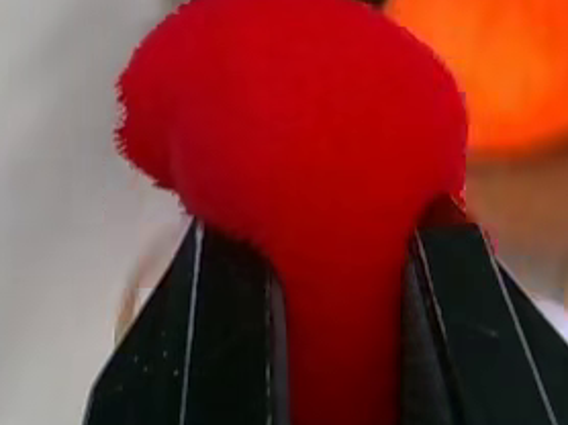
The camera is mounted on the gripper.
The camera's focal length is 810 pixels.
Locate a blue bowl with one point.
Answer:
There isn't a blue bowl in this view.
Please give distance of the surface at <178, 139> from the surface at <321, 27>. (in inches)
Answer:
Looks like 0.7 inches.
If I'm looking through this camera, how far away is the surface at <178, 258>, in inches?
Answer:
Looks like 2.8 inches.
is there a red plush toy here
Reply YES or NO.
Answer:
YES
